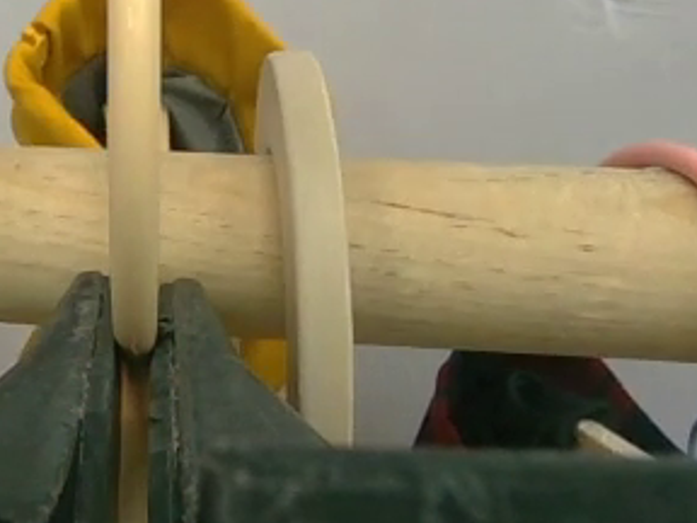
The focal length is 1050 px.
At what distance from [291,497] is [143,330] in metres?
0.082

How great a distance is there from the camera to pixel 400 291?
0.507 feet

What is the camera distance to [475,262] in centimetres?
15.4

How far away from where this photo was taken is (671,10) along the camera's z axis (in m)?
0.395

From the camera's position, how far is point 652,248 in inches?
6.14

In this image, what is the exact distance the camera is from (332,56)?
416 millimetres

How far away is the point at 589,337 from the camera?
160 mm

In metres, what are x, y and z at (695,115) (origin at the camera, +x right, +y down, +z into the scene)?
(0.123, -0.054, 0.406)

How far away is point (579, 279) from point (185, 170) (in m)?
0.058

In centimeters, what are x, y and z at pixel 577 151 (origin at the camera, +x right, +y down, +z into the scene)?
(8.4, -4.2, 41.7)

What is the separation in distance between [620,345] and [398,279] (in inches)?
1.32

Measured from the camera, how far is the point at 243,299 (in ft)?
0.505

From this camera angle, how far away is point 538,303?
156mm

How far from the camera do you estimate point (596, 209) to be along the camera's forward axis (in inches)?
6.21

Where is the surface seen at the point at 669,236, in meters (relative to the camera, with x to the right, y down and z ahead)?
(0.043, -0.004, 0.156)
